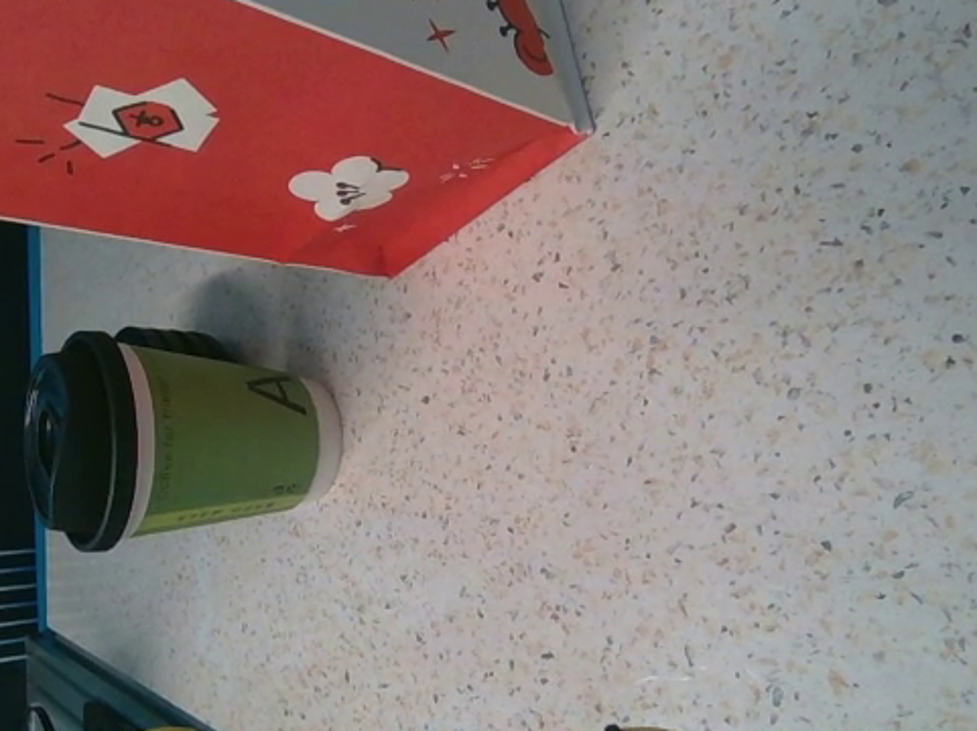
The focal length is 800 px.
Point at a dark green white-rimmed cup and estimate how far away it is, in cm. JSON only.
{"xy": [149, 439], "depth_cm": 29.7}
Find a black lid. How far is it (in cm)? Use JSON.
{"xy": [80, 419], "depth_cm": 29.1}
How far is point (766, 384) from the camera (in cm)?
21.2
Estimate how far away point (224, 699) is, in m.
0.469
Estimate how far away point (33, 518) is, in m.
0.831
